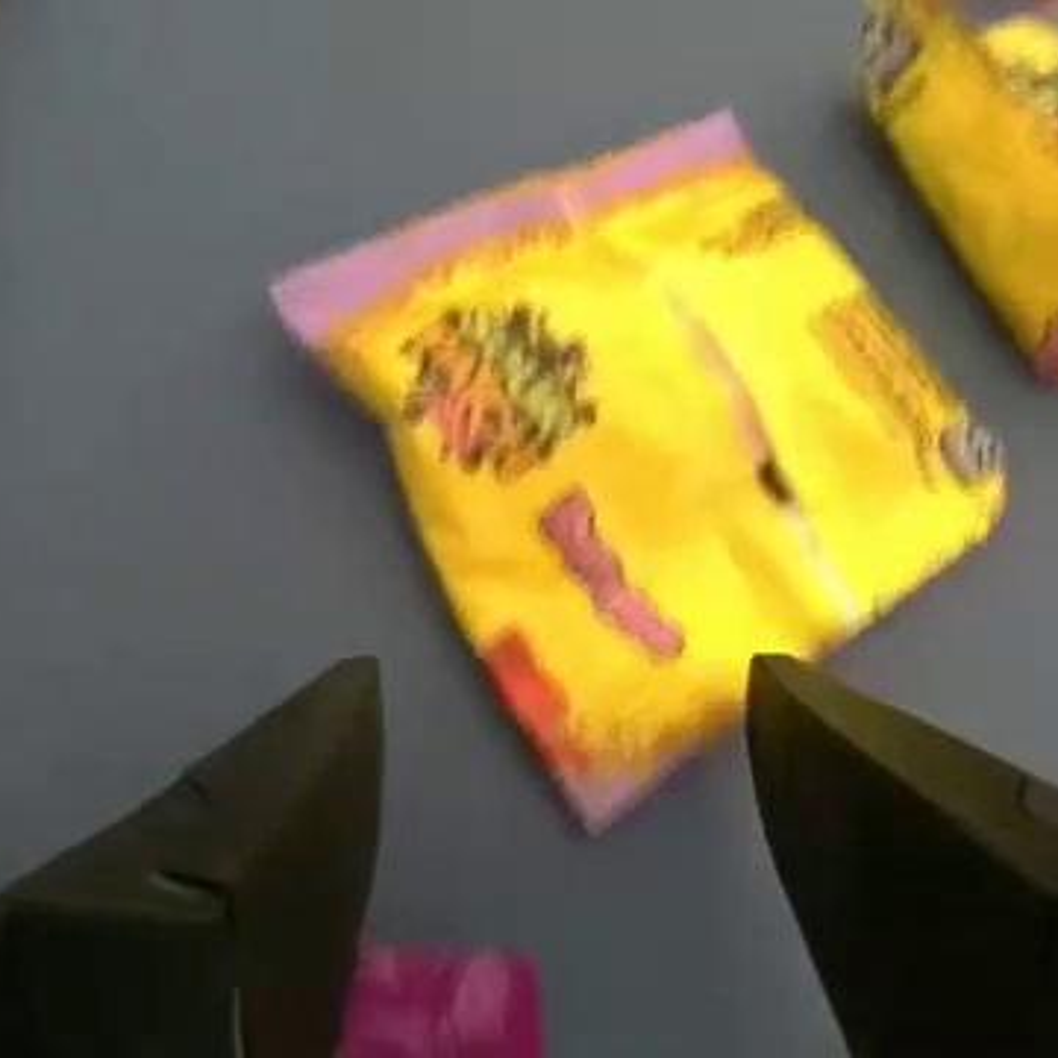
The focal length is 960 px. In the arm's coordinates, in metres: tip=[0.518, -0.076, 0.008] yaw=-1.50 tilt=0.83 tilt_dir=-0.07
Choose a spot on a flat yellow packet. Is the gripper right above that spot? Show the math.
Flat yellow packet: at (662, 442)
Spot straight below the gripper: (563, 702)
Gap right in the image ≈ 0.011 m
Gap up in the image ≈ 0.031 m
Image right, in the arm's axes = (cos(yaw), sin(yaw)) = (cos(-1.50), sin(-1.50)) = (0.071, -0.997)
Image up, in the arm's axes = (-sin(yaw), cos(yaw)) = (0.997, 0.071)
Move = gap right × image right + gap up × image up = 0.011 × (0.071, -0.997) + 0.031 × (0.997, 0.071) = (0.032, -0.009) m
Target = tip + move = (0.518, -0.076) + (0.032, -0.009) = (0.550, -0.085) m
Length of the move = √(0.032² + (-0.009)²) = 0.033 m
Lined up (within 0.02 m)? 0.033 ≥ 0.02, so no
